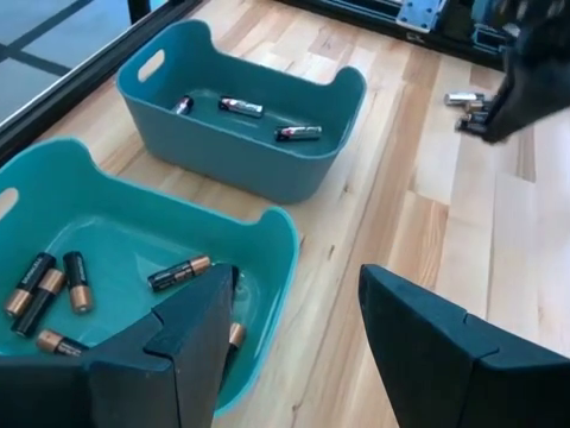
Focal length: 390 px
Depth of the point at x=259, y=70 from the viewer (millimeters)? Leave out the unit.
409
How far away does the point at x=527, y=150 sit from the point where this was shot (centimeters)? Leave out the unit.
47.1
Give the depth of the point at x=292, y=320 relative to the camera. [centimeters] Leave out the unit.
30.1
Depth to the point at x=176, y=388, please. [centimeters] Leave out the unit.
6.0
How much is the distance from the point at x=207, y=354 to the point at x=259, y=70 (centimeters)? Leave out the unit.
37.7
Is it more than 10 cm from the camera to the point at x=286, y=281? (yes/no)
Yes.
